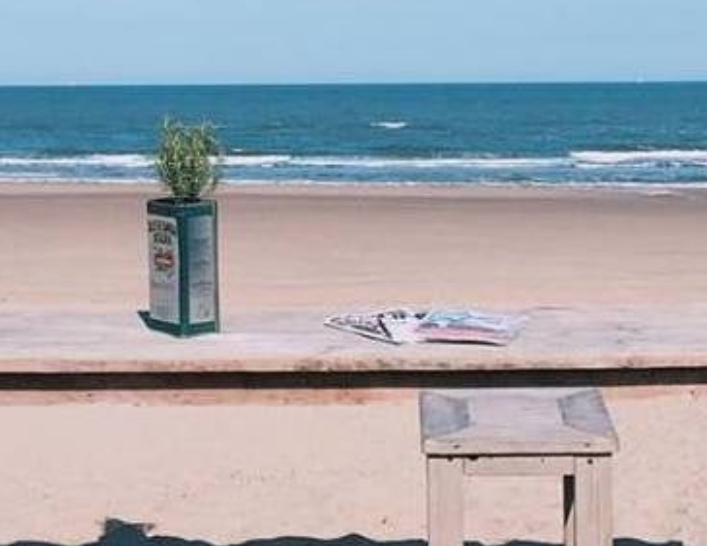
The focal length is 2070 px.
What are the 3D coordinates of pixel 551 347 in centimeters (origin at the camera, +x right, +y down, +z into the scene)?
(53, 20, 562)

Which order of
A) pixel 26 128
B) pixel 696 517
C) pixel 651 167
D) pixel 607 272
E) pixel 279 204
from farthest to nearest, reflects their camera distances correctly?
pixel 26 128 > pixel 651 167 > pixel 279 204 > pixel 607 272 > pixel 696 517

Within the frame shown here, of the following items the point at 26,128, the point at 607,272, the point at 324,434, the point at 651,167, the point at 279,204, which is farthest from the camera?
the point at 26,128

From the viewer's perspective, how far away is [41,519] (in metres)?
7.72

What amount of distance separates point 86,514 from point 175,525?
39 centimetres

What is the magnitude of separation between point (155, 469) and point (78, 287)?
9243 mm

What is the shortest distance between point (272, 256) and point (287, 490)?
42.0ft

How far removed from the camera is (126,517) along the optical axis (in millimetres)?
7765

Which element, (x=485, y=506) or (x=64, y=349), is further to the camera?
(x=485, y=506)

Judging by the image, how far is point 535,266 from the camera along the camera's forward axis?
20.4 meters

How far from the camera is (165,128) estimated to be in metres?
6.03

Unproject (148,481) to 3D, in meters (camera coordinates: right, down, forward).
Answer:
(-0.83, 0.84, 8.35)

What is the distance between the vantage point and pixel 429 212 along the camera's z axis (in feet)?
94.1

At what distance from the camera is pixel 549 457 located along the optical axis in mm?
4870

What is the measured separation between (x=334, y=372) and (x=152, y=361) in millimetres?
485

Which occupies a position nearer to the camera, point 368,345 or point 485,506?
point 368,345

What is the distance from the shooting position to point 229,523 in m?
7.68

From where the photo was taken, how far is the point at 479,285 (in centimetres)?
1843

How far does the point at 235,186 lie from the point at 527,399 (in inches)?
1203

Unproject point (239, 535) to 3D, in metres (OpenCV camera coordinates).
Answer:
(-0.41, 0.95, 7.51)

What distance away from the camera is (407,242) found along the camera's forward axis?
2309cm

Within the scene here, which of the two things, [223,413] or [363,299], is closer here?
[223,413]

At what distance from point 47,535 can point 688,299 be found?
1047 cm
